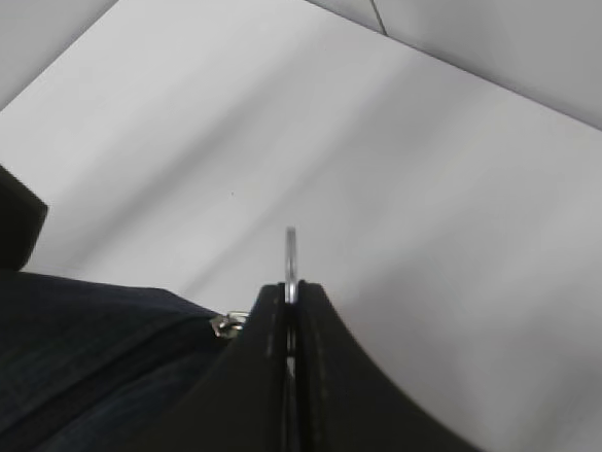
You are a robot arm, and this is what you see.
- Could you estimate how far the point at (433, 249) is from the camera? Answer in centimetres. Round it.
- 28 cm
- what depth is the point at (450, 88) at
Answer in centimetres. Round it.
- 33 cm
- depth of the point at (6, 33)
Answer in centimetres. Round it.
- 62 cm
- What depth does the camera see the point at (493, 388) at? Answer in centimetres. Round it.
- 23 cm
- What depth would a depth sensor at the camera report for the point at (440, 89)? Answer in centimetres. Round it.
- 34 cm
- I need to know which of the point at (598, 270) and the point at (450, 445) is farther from the camera.
- the point at (598, 270)
